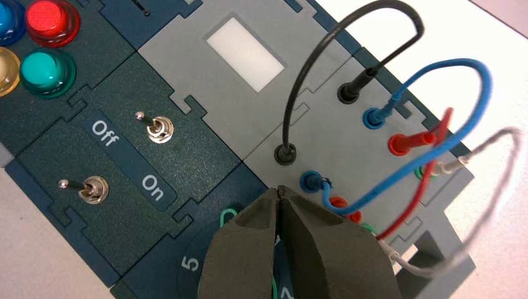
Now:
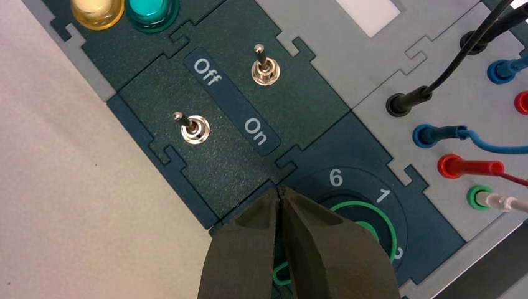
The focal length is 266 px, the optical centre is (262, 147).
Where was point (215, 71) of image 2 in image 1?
[112, 132]
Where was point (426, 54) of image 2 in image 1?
[308, 105]
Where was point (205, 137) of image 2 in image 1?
[103, 197]
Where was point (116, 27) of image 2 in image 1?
[13, 95]
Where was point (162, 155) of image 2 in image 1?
[63, 217]
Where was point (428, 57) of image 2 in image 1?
[310, 108]
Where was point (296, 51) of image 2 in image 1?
[189, 109]
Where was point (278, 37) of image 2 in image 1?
[171, 97]
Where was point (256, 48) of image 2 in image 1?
[137, 115]
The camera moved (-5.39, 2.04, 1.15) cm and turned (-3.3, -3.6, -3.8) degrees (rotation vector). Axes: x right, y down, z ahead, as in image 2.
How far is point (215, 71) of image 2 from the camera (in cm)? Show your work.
Match in image 1: (112, 132)
Lens distortion: small
Corrected for the turn = (112, 132) rotated by (3.3, 3.6, 3.8) degrees = (134, 108)
Disparity in x = 134 - 215 = -81 px
Pixels from centre = 134 - 262 = -128 px
Depth = (focal length * move right - pixels from centre * move ahead) / disparity = (266 * (-5.39) - (-128) * 1.15) / (-81) = (-1433.74 - (-147.2)) / (-81) = -1286.54 / (-81) = 15.9 cm
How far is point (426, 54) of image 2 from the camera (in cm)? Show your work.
Match in image 1: (308, 105)
Lens distortion: small
Corrected for the turn = (308, 105) rotated by (3.3, 3.6, 3.8) degrees = (329, 92)
Disparity in x = 329 - 426 = -97 px
Pixels from centre = 329 - 262 = 67 px
Depth = (focal length * move right - pixels from centre * move ahead) / disparity = (266 * (-5.39) - 67 * 1.15) / (-97) = (-1433.74 - 77.05) / (-97) = -1510.79 / (-97) = 15.6 cm
